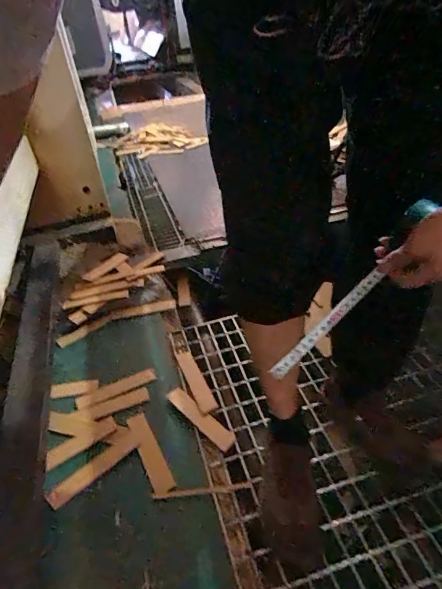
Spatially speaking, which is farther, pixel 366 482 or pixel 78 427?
pixel 78 427

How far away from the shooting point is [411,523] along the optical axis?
2.156ft

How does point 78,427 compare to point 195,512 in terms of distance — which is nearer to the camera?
point 195,512

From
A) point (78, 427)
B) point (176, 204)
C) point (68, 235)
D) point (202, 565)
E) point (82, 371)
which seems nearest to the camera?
point (202, 565)

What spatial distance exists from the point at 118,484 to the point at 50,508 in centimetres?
12.1

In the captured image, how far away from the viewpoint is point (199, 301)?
128.3cm

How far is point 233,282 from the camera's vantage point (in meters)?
1.29

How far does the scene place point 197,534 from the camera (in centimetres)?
67.7

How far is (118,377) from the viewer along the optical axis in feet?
3.20

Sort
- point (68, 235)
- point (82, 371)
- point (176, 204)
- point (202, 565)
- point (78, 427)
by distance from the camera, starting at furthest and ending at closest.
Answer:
point (176, 204) → point (68, 235) → point (82, 371) → point (78, 427) → point (202, 565)

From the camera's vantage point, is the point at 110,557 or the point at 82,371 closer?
the point at 110,557

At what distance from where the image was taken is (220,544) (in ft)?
2.17

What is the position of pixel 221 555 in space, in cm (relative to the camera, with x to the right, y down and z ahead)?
(0.1, 42.6, 64.6)

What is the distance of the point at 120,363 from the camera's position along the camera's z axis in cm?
100.5

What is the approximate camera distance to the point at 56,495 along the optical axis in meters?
0.74

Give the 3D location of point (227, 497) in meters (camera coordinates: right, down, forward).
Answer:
(0.012, 0.366, 0.716)

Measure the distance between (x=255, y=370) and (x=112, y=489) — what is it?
39.0 centimetres

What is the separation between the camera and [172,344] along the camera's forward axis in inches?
40.87

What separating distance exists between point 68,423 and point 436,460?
0.73m

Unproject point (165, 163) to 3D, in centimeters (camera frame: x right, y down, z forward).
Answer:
(-33.2, -77.6, 235.8)

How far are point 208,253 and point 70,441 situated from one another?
29.06 inches

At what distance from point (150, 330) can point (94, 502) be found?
1.526 feet

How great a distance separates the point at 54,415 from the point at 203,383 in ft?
1.08
